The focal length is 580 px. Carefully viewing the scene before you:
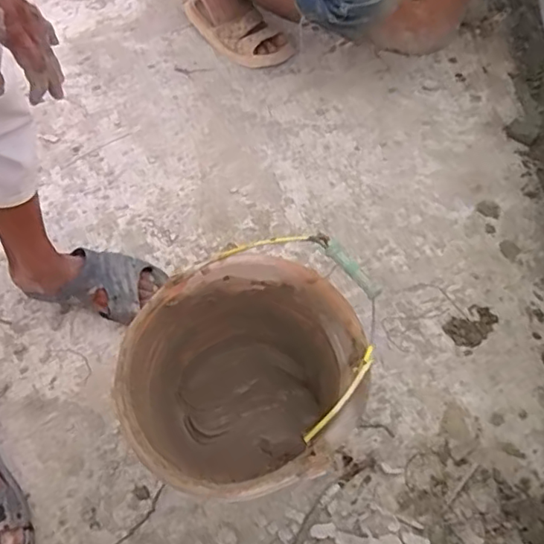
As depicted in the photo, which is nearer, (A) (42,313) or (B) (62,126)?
(A) (42,313)

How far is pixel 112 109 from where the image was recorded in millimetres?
1181

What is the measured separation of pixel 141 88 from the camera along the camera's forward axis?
121.7cm

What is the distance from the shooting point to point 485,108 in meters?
1.177

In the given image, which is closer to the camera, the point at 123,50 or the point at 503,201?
the point at 503,201

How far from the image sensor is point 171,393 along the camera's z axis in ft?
2.530

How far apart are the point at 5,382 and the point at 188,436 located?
1.017 ft

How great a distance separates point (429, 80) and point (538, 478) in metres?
0.788

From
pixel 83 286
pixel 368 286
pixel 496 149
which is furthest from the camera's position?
pixel 496 149

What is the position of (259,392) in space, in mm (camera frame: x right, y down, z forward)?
(-19, 166, 818)

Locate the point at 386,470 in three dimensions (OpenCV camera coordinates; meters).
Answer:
(0.149, 0.260, 0.798)

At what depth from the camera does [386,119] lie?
1153 mm

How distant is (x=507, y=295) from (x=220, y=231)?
0.469 meters

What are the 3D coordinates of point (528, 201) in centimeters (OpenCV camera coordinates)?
(44.5, -12.5, 105.3)

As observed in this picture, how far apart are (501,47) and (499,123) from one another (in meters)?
0.234

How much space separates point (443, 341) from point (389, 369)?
0.321ft

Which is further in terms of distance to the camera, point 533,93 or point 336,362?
point 533,93

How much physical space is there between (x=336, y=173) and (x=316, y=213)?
0.346 feet

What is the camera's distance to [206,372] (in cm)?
84.9

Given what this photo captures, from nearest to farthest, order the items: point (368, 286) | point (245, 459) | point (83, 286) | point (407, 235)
point (368, 286) < point (245, 459) < point (83, 286) < point (407, 235)

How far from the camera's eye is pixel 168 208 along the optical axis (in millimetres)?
1033

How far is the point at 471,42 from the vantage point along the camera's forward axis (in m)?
1.279

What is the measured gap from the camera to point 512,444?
81.9 cm
